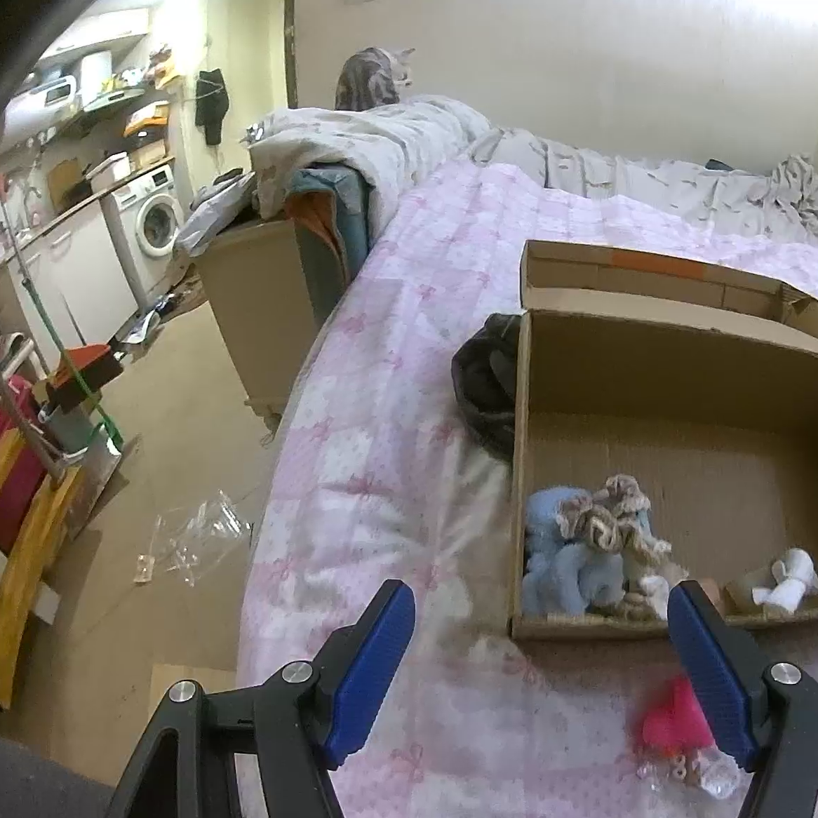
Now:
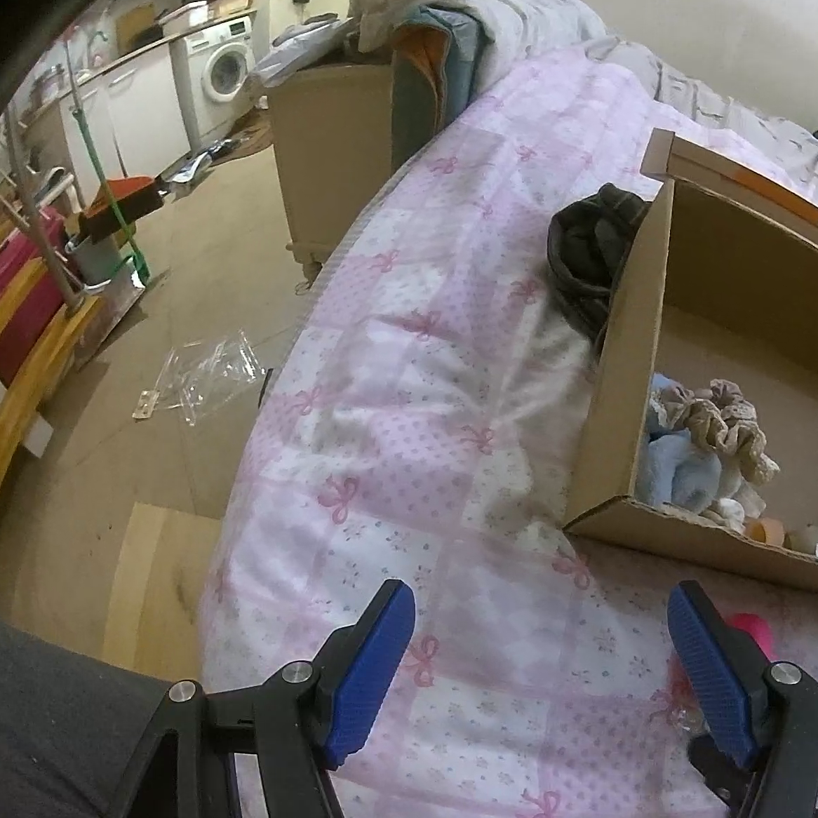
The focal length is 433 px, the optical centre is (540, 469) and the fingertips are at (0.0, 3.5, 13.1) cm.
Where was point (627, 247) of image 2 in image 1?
[515, 374]
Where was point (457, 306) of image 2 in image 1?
[386, 465]
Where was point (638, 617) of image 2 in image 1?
[587, 696]
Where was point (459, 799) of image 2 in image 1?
out of view
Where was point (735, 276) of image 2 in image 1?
[612, 374]
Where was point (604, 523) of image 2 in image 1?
[531, 631]
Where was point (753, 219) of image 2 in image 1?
[609, 323]
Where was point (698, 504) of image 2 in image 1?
[608, 596]
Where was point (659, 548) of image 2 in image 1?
[592, 635]
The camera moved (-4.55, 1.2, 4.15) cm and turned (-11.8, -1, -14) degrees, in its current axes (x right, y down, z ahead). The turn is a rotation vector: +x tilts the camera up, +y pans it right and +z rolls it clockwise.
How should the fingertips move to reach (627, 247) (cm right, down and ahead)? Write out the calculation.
In image 1: (515, 374)
Lens distortion: too large to triangulate
Depth by eye ≈ 27.4 cm
Right of the camera ≈ 6.2 cm
Down from the camera ≈ -15.8 cm
From the fingertips = (right, down, depth) - fingertips = (6.2, -15.8, 27.4) - (0.0, 3.5, 13.1) = (6.2, -19.3, 14.3) cm
Between the fingers? no
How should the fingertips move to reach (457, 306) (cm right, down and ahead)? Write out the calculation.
In image 1: (386, 465)
Lens distortion: small
Corrected for the turn = (386, 465) rotated by (11.8, 1, 14) degrees = (406, 338)
Shift in x = 406 - 457 = -51 px
Pixels from centre = 406 - 540 = -134 px
Depth = (focal length × move right - pixels from centre × move ahead) / shift = (433 × (-4.55) - (-134) × 4.15) / (-51) = (-1970.15 - (-556.1)) / (-51) = -1414.05 / (-51) = 27.7 cm
Right of the camera ≈ -5.7 cm
Down from the camera ≈ -11.0 cm
From the fingertips = (right, down, depth) - fingertips = (-5.7, -11.0, 27.7) - (0.0, 3.5, 13.1) = (-5.7, -14.5, 14.6) cm
Between the fingers? no
